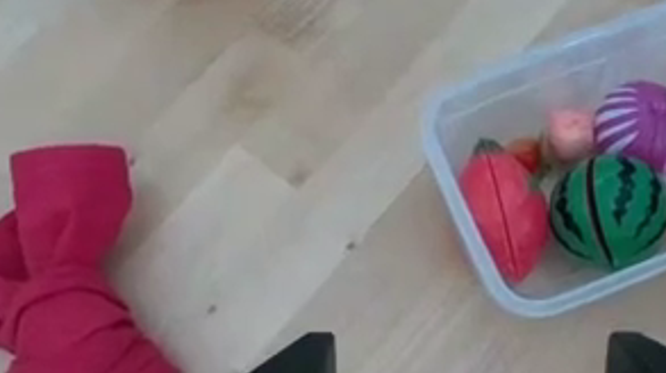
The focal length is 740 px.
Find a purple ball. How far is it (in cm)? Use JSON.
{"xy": [644, 114], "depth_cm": 39.6}
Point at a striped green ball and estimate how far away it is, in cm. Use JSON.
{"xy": [614, 194], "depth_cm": 36.5}
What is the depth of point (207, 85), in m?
0.44
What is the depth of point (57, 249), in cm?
36.3
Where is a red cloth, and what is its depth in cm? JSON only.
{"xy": [28, 294], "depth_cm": 34.9}
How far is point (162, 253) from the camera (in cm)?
41.4
